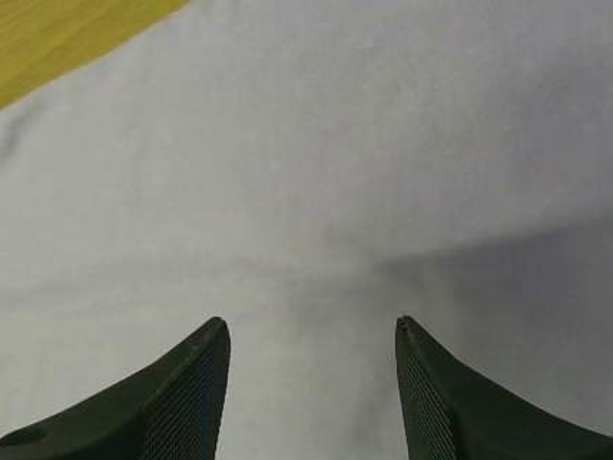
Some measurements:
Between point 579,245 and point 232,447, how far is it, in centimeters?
I get 15.3 centimeters.

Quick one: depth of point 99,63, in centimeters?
Its depth is about 23.5 centimeters.

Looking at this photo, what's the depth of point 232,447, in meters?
Close to 0.223 meters.

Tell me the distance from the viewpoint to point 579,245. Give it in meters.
I'd say 0.143 meters.

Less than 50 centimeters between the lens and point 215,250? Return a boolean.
true

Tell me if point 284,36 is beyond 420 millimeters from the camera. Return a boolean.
false

